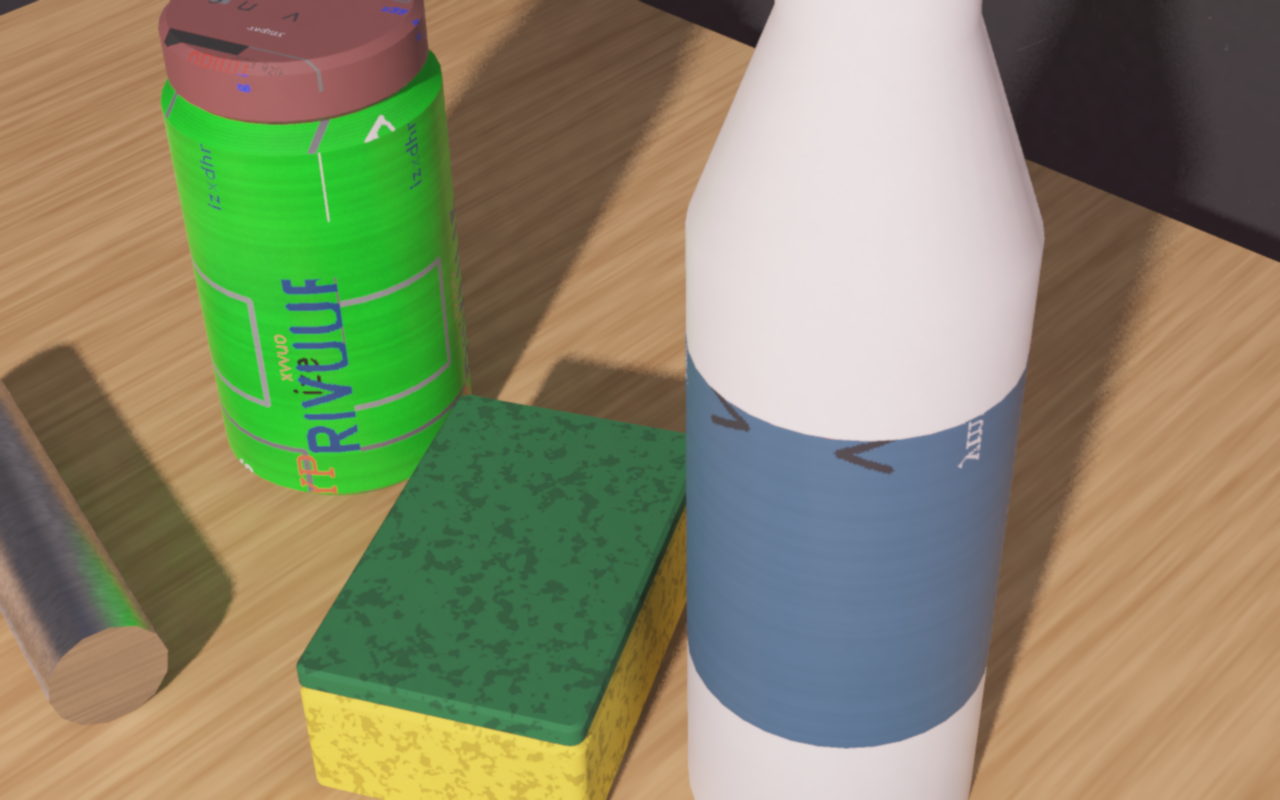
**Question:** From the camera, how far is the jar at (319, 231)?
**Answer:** around 16.6 inches

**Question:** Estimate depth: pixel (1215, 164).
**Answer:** around 24.8 inches

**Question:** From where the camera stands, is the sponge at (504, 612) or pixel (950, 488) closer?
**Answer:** pixel (950, 488)

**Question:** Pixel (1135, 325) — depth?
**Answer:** around 20.8 inches

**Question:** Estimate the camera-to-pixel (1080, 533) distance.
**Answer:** around 18.2 inches

